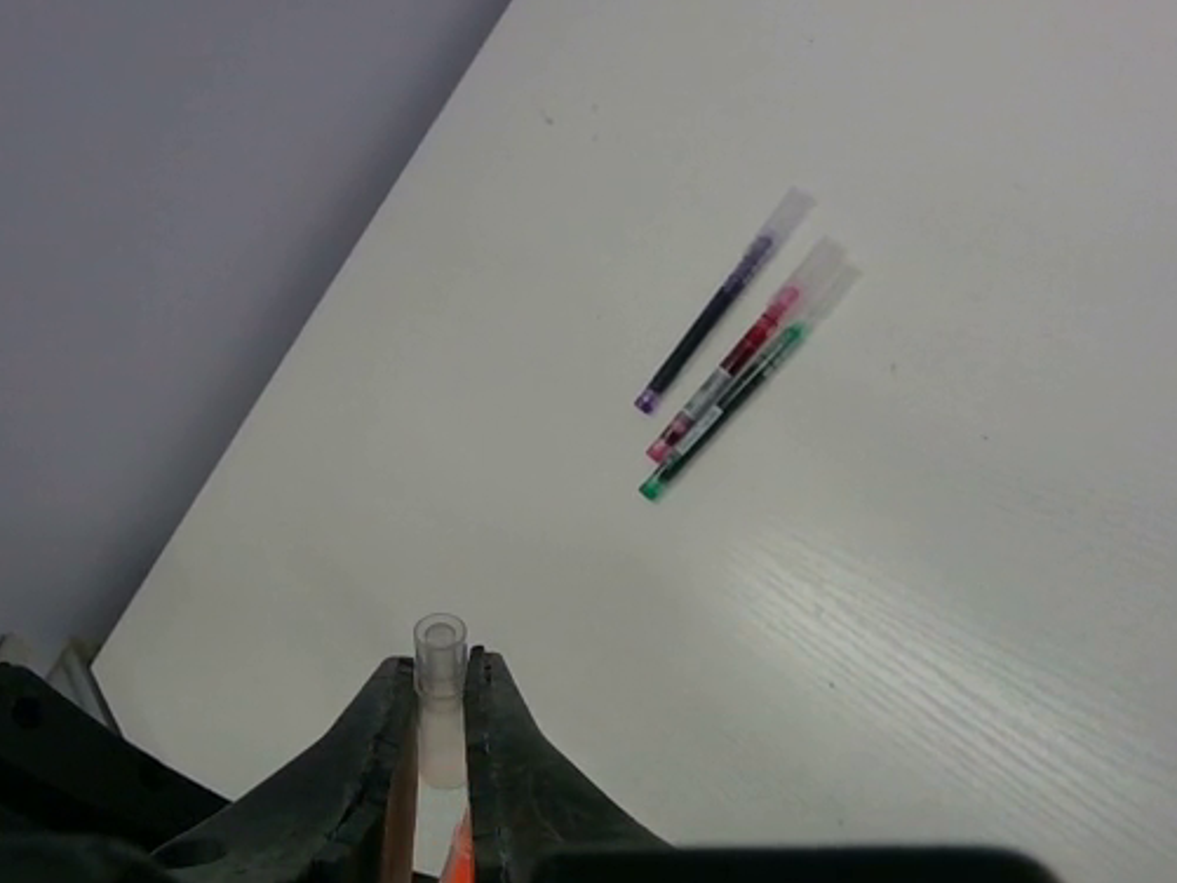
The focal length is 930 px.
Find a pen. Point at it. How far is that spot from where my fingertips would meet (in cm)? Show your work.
Where the fingertips would meet: pixel (446, 671), depth ≈ 14.9 cm
Pen: pixel (795, 205), depth ≈ 48.6 cm
Forward = object depth − fingertip depth = 48.6 − 14.9 = 33.7 cm
Right of the fingertips ≈ 17.2 cm
Down from the fingertips ≈ -20.1 cm
Distance = √(forward² + right² + down²) = √(33.7² + 17.2² + (-20.1)²) = 42.8 cm
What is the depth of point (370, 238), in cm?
73.0
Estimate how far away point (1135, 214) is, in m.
0.379
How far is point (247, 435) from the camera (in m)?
0.746
